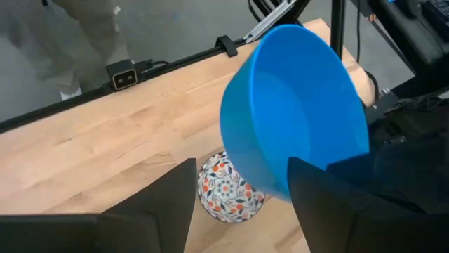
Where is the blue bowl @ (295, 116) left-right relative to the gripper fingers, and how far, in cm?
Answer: right: 5.0 centimetres
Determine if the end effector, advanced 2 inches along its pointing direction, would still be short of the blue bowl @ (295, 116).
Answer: yes
